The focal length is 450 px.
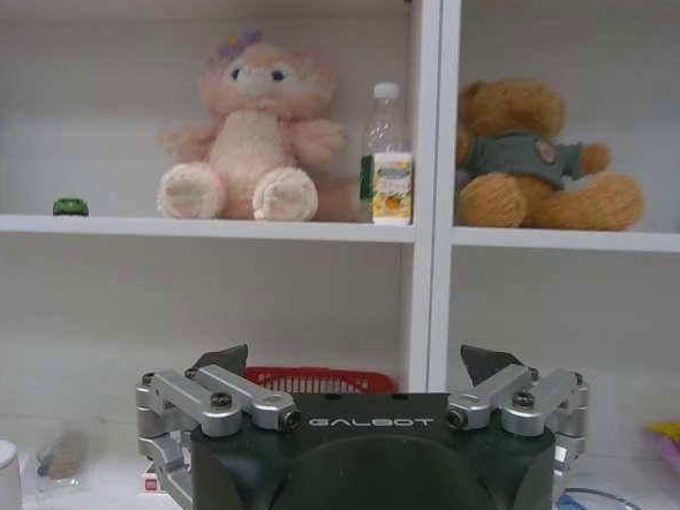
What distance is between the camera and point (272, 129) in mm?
592

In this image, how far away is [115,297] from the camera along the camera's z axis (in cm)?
74.9

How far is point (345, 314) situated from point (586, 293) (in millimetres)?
368

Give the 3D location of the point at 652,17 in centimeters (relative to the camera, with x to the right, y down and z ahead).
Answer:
(45.6, -34.6, 65.7)

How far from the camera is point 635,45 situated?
0.66 m

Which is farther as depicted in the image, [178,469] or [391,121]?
[391,121]

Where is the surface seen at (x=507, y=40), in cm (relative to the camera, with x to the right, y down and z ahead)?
(25.1, -32.1, 67.5)

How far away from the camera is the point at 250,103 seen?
590mm

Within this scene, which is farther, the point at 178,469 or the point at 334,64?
the point at 334,64

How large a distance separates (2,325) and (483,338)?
81.0 centimetres

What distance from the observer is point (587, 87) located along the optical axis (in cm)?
67.1

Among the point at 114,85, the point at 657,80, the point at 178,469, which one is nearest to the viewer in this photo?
the point at 178,469

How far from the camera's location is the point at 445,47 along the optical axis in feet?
1.50

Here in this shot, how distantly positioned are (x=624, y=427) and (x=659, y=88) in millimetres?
512

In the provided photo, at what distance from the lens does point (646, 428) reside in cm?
69.3

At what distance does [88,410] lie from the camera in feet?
2.51

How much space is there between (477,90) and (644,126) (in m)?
0.26

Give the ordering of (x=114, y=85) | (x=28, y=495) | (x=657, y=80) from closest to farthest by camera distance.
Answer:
(x=28, y=495)
(x=657, y=80)
(x=114, y=85)

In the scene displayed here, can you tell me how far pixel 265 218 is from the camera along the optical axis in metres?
0.51

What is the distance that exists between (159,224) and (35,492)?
0.38 metres

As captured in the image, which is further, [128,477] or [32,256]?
[32,256]

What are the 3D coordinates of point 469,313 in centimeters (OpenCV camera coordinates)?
(20.1, 9.1, 70.6)

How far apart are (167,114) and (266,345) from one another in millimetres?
407
